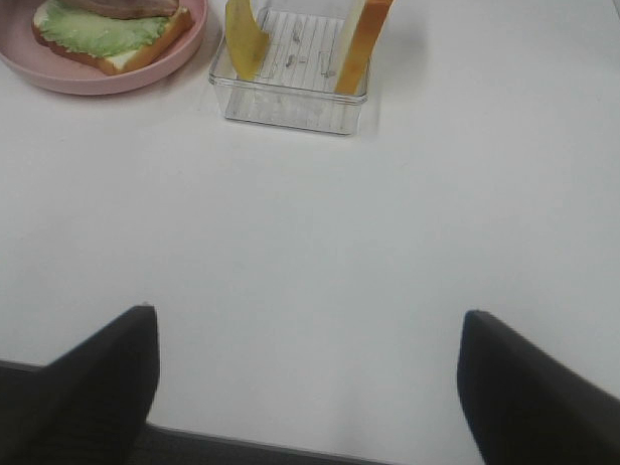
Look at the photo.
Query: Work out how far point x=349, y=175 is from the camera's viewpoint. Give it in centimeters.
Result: 41.8 centimetres
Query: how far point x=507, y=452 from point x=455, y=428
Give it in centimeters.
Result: 23.5 centimetres
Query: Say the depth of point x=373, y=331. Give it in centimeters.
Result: 34.6 centimetres
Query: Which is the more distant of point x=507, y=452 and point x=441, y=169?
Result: point x=441, y=169
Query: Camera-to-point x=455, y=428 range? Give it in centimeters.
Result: 31.5 centimetres
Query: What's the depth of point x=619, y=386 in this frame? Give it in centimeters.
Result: 33.2 centimetres
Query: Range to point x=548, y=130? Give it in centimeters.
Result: 45.4 centimetres
